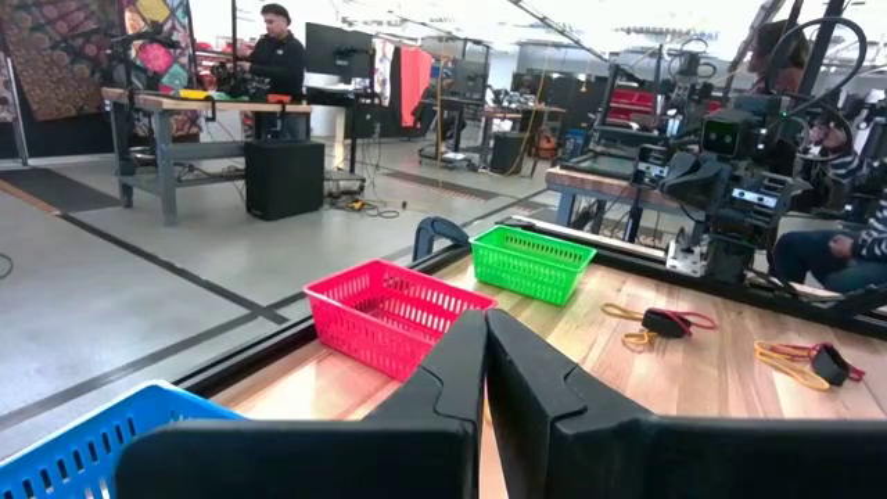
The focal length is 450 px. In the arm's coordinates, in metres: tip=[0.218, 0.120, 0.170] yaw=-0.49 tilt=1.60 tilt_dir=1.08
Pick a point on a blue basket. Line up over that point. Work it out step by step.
Blue basket: pixel (63, 469)
Where the gripper would land: below the image
Error right in the image: about -0.192 m
Error up in the image: about 0.079 m
Image right, in the arm's axes = (cos(yaw), sin(yaw)) = (cos(-0.49), sin(-0.49)) = (0.882, -0.471)
Image up, in the arm's axes = (-sin(yaw), cos(yaw)) = (0.471, 0.882)
Move = error right * image right + error up * image up = -0.192 * (0.882, -0.471) + 0.079 * (0.471, 0.882) = (-0.132, 0.160) m
Target = tip + move = (0.218, 0.120) + (-0.132, 0.160) = (0.086, 0.280) m
Length of the move = sqrt((-0.132)^2 + 0.160^2) = 0.207 m
Lined up before the move (within 0.02 m)? 0.207 >= 0.02, so no
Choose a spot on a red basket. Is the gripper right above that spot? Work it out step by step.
Red basket: pixel (408, 302)
Where the gripper would land: below the image
Error right in the image: about -0.038 m
Error up in the image: about 0.338 m
Image right, in the arm's axes = (cos(yaw), sin(yaw)) = (cos(-0.49), sin(-0.49)) = (0.882, -0.471)
Image up, in the arm's axes = (-sin(yaw), cos(yaw)) = (0.471, 0.882)
Move = error right * image right + error up * image up = -0.038 * (0.882, -0.471) + 0.338 * (0.471, 0.882) = (0.126, 0.316) m
Target = tip + move = (0.218, 0.120) + (0.126, 0.316) = (0.344, 0.436) m
Length of the move = sqrt(0.126^2 + 0.316^2) = 0.340 m
Lined up (within 0.02 m)? 0.340 >= 0.02, so no
